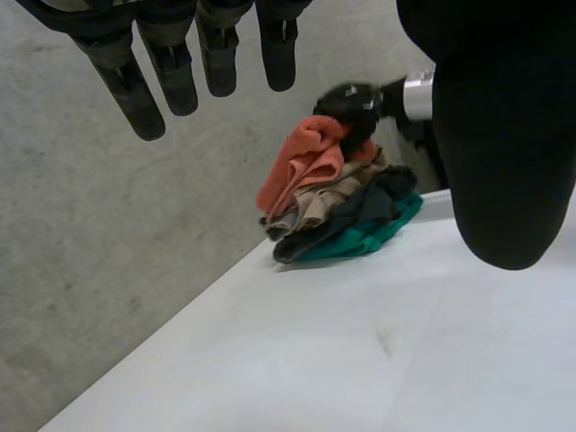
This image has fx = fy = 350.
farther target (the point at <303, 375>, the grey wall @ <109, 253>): grey wall @ <109, 253>
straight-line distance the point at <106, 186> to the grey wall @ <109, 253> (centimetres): 12.9
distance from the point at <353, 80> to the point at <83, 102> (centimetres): 104.5
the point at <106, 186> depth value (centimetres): 68.2
